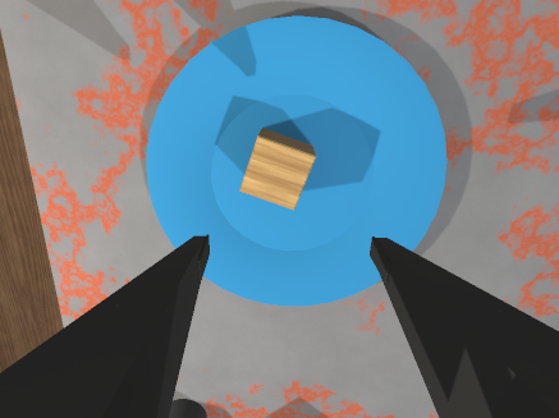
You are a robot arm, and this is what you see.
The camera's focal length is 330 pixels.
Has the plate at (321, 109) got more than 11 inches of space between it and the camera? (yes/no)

No.

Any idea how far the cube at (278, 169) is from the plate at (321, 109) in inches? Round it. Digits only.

2

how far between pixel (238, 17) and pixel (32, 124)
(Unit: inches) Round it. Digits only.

7

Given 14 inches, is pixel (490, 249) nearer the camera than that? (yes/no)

Yes.

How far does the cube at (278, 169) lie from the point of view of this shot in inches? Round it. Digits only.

8

